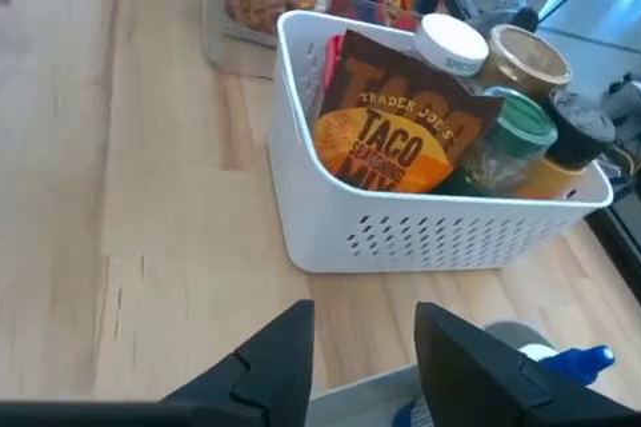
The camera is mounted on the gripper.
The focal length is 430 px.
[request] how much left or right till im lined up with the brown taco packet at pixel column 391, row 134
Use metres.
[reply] Right 0.020m
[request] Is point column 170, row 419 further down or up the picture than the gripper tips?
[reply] Down
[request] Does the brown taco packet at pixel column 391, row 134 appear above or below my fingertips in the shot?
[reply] Above
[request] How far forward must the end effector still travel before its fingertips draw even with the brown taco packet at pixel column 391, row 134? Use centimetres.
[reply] 13.3cm
